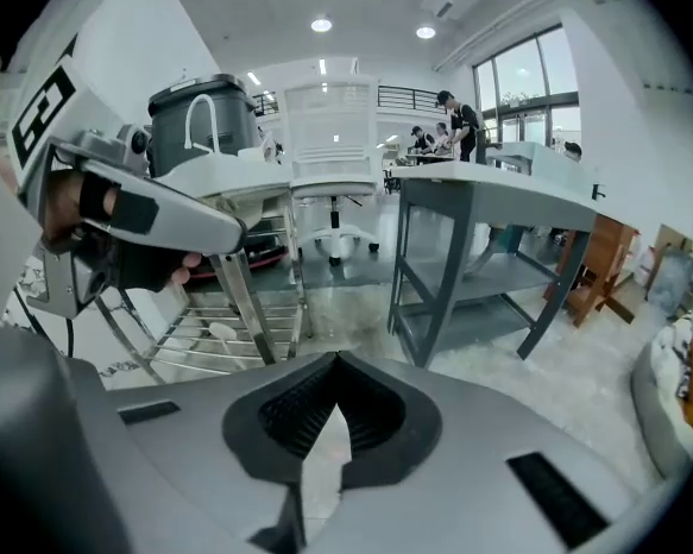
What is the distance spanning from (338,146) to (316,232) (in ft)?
1.66

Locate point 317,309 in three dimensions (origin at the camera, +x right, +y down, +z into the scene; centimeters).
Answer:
(-14.1, 16.3, 87.7)

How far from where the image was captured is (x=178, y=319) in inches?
26.25

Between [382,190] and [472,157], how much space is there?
1079 mm

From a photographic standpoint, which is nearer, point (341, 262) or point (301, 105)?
point (301, 105)

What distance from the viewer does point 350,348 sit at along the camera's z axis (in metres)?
0.87

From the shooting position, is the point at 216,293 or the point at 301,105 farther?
the point at 216,293

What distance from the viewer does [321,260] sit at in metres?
1.00

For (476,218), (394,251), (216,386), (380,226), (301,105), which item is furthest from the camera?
(380,226)

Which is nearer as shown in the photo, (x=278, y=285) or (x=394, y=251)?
(x=278, y=285)

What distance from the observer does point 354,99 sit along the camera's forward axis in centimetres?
56.9

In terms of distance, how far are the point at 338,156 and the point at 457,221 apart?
68.4 cm

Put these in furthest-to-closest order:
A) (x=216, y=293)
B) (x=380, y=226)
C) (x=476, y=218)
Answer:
(x=380, y=226) → (x=216, y=293) → (x=476, y=218)

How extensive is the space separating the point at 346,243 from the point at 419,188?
80.0 cm

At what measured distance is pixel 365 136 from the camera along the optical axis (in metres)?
0.70

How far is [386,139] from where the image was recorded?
4791 mm

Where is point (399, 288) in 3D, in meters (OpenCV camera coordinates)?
(0.236, 0.051, 0.776)

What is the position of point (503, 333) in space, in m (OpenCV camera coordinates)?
(0.701, 0.261, 0.645)

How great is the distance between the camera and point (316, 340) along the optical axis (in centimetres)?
92.1

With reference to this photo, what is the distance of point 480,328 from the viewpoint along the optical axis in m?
0.69

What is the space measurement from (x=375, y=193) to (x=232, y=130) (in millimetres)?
757

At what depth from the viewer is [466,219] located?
0.961 feet

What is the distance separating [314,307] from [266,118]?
6.12m
